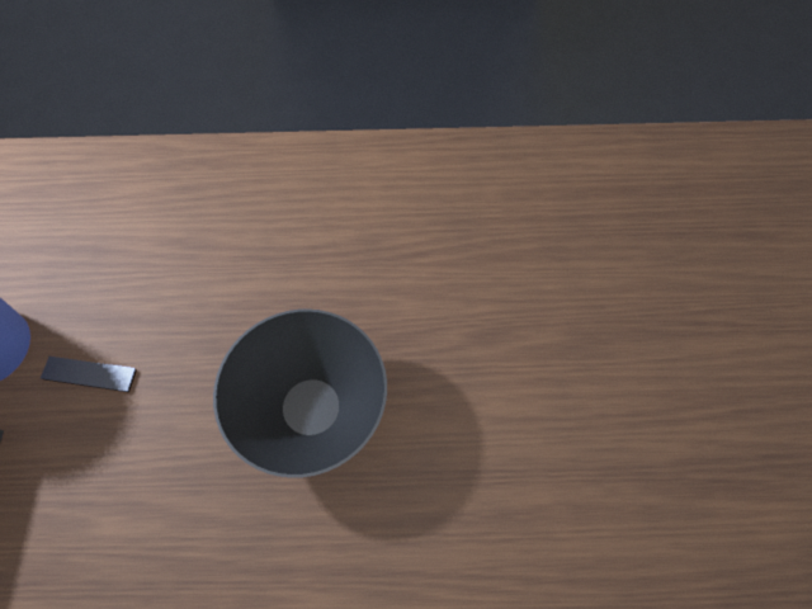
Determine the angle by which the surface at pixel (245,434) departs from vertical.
35 deg

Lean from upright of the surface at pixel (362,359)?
34 deg

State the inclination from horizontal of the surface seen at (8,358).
85 deg

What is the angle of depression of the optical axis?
66 deg

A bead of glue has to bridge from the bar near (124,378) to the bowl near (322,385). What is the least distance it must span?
9.1 centimetres

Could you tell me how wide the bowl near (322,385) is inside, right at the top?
11.1 centimetres

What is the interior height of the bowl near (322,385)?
4.8 centimetres

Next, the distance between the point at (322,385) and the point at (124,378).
14.7 centimetres

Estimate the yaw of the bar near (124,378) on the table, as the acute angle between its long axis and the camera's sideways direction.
8 deg

